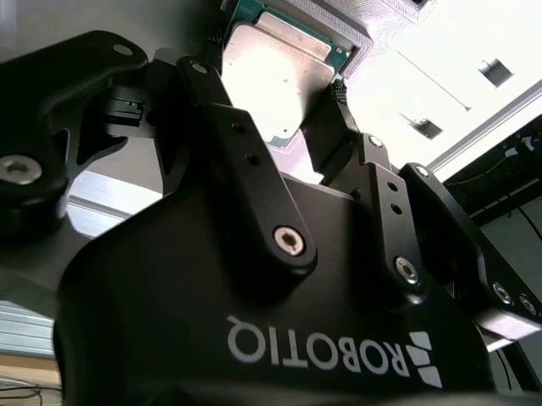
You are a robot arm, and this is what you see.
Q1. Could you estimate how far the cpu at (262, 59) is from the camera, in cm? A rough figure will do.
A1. 13 centimeters

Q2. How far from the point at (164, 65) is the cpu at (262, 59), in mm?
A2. 38 millimeters

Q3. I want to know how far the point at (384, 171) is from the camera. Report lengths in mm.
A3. 110 millimeters

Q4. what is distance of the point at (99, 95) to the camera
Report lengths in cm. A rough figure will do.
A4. 10 centimeters

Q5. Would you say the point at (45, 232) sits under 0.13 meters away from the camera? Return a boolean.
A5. true

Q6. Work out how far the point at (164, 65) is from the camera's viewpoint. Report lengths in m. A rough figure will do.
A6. 0.12 meters

